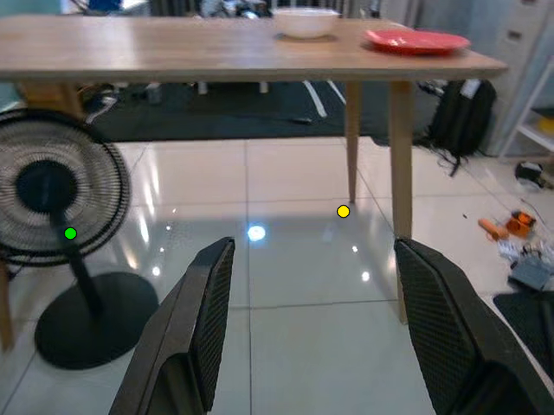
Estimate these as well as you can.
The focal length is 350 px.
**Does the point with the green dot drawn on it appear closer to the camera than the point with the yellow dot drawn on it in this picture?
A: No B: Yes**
B

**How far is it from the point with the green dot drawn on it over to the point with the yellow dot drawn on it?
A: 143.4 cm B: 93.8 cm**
B

